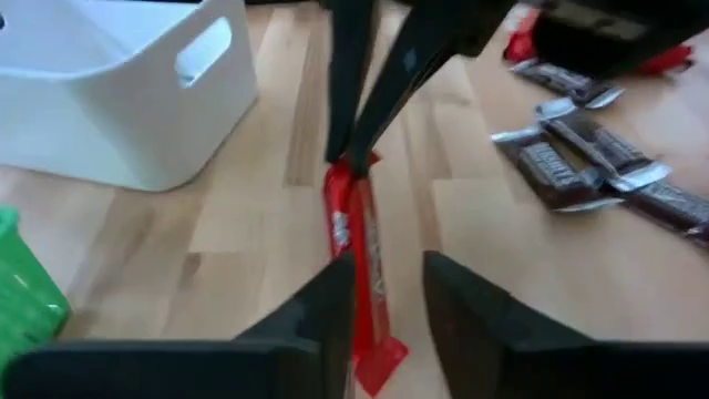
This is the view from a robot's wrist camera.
The fingertips would draw even with the green basket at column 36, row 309 after a forward move of one inch.
To bring the tool in line with the green basket, nudge it left.
